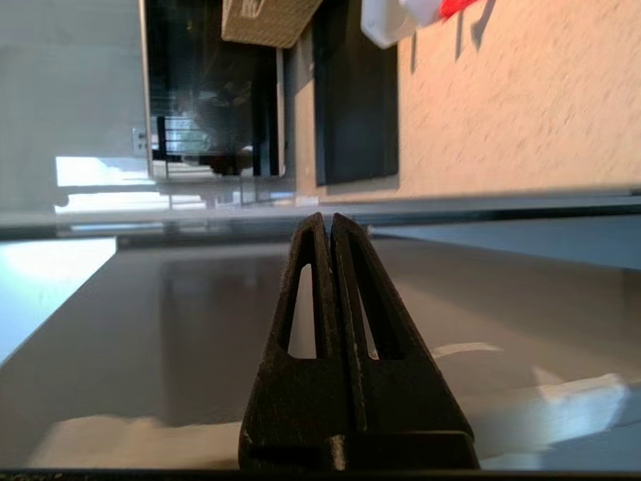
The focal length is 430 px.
Query: Need depth of the spot at [119, 224] from the camera. A rough figure will do. Spell it out.
Result: Six hundred seventy-three millimetres.
Query: Need depth of the spot at [360, 168] from the camera. A rough figure will do. Spell it out.
Result: Six hundred twenty-nine millimetres.
Query: Need depth of the spot at [356, 161] from the camera. A rough figure will do. Spell it out.
Result: Six hundred forty-one millimetres.
Query: Need depth of the spot at [420, 174] from the camera. A rough figure will do. Spell it out.
Result: Four hundred ninety-one millimetres.
Query: Need depth of the spot at [366, 43] from the camera. A rough figure will do. Spell it out.
Result: Five hundred eighty-seven millimetres.
Query: Need depth of the spot at [318, 139] from the camera. A rough figure will do. Spell it out.
Result: Seven hundred eighty-nine millimetres.
Query: distance the spot at [366, 43] and the spot at [318, 139]
A rough figure will do. Spell it out.
Result: Two hundred twenty-nine millimetres.
Query: is the spot at [439, 23] closer than 190 millimetres to the camera
Write 1 for yes and 0 for no.
Result: 0
